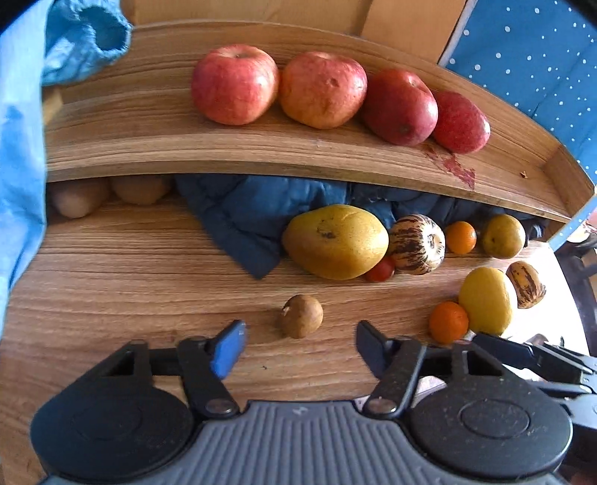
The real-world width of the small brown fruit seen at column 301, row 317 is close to 29 millimeters.
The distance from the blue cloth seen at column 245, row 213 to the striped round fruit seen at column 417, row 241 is 125 millimeters.
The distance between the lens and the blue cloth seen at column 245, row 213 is 185 millimeters.
